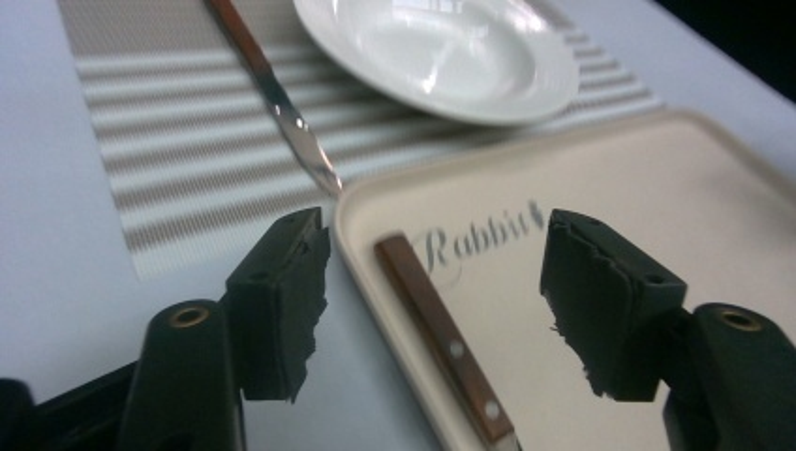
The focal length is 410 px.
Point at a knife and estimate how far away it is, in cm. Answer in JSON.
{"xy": [397, 256], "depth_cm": 19.7}
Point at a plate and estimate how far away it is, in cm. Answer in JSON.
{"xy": [468, 59], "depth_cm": 32.8}
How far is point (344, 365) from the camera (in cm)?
16.8
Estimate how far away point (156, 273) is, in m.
0.169
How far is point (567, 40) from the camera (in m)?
0.417
